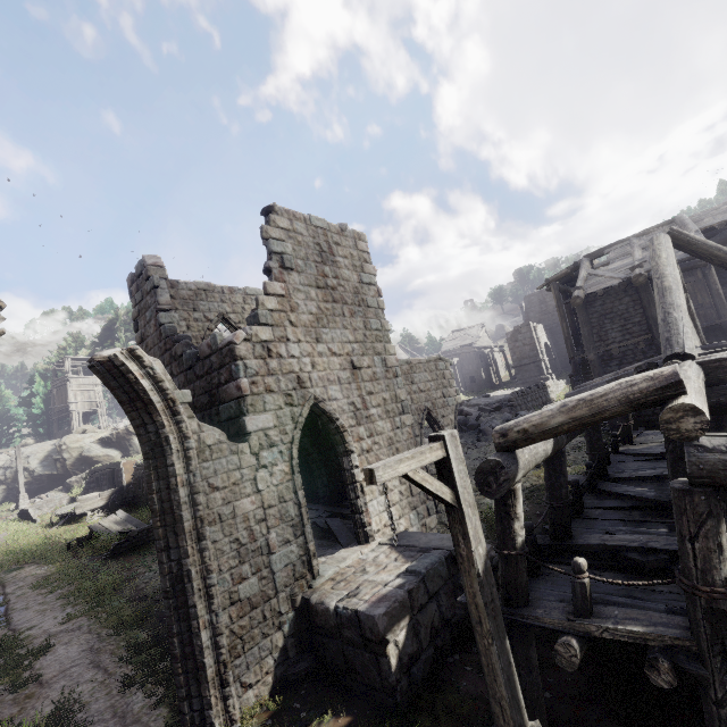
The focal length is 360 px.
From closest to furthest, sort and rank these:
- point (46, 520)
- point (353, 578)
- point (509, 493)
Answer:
point (509, 493)
point (353, 578)
point (46, 520)

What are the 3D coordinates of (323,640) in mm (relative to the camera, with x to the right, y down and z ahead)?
(-808, 5541, 7281)

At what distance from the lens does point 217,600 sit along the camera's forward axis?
21.2 ft

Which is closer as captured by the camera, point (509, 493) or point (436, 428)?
point (509, 493)

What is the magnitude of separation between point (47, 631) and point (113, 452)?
86.4 ft

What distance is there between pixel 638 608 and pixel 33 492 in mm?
42707

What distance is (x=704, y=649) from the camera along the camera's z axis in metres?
3.86

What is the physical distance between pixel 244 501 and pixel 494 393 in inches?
1042

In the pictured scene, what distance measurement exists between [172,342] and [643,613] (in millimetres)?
11417

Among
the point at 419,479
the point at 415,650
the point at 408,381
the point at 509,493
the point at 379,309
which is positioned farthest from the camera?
the point at 408,381

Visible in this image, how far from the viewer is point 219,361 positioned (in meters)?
8.67

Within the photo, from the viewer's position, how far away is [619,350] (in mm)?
17031

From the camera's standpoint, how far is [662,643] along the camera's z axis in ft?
13.6

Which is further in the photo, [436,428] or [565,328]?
[565,328]

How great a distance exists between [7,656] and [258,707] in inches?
297

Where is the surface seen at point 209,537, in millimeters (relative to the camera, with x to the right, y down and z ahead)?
(-2802, 3174, 6617)

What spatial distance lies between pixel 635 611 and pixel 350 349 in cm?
830

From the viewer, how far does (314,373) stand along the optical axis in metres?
9.74

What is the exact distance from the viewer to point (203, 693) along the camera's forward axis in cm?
612

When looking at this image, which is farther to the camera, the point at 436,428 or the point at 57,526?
the point at 57,526

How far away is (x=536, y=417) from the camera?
17.6 ft

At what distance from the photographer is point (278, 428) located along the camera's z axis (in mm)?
8508

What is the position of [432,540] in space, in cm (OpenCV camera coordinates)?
(170, 438, 902)
